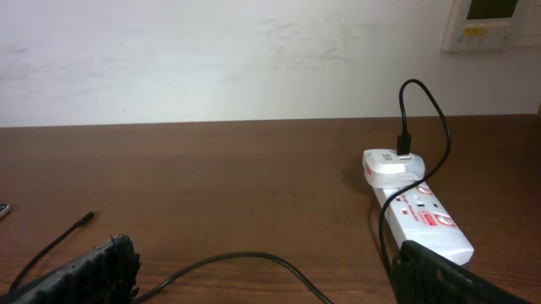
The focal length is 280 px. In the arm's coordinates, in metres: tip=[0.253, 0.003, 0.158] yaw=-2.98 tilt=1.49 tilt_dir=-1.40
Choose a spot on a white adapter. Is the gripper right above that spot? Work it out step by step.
White adapter: at (393, 165)
Where the gripper would land: below the picture
Offset right in the picture ≈ 0.149 m
Offset up in the picture ≈ 0.227 m
Picture right, in the arm's axes = (cos(yaw), sin(yaw)) = (cos(-2.98), sin(-2.98)) = (-0.987, -0.161)
Picture up, in the arm's axes = (-sin(yaw), cos(yaw)) = (0.161, -0.987)
Move = offset right · picture right + offset up · picture up = 0.149 · (-0.987, -0.161) + 0.227 · (0.161, -0.987) = (-0.111, -0.248) m
Goal = tip + move = (0.253, 0.003) + (-0.111, -0.248) = (0.142, -0.245) m
Length of the move = √((-0.111)² + (-0.248)²) = 0.272 m
Lined up (within 0.02 m)? 0.272 ≥ 0.02, so no
